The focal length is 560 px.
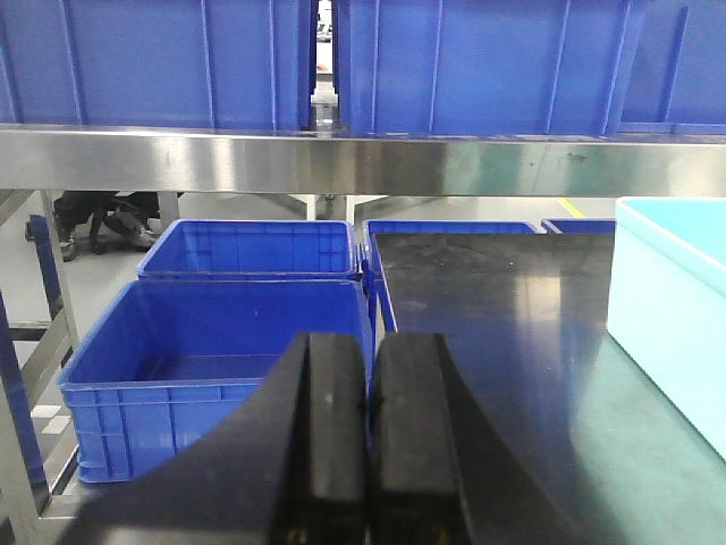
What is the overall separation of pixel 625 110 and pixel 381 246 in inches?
16.25

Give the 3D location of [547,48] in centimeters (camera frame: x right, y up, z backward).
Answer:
(21.3, 21.4, -60.9)

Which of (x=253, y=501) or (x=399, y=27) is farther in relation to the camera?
(x=399, y=27)

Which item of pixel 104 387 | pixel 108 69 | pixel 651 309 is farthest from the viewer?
pixel 104 387

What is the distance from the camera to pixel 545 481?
0.29m

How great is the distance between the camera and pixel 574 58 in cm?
61.5

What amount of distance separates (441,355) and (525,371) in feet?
0.98

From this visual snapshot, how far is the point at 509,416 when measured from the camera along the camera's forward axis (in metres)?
0.34

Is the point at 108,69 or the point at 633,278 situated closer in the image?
the point at 633,278

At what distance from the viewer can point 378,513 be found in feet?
0.25

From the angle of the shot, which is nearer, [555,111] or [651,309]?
[651,309]

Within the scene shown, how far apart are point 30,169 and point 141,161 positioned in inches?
4.13

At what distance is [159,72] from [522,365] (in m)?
0.45

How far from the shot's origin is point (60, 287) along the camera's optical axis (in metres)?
1.26

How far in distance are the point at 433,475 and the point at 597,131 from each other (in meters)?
0.65

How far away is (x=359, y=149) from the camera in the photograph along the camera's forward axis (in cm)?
57.6

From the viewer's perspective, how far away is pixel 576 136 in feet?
2.08

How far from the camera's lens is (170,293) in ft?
3.27

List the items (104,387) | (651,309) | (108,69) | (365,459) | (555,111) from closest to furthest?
1. (365,459)
2. (651,309)
3. (108,69)
4. (555,111)
5. (104,387)

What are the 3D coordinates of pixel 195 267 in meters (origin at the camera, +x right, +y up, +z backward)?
(-0.348, -0.045, -1.275)

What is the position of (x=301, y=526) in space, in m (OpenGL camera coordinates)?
(-0.007, -0.038, -0.078)

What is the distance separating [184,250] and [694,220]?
1.04 meters

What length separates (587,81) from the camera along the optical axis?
62.4 cm
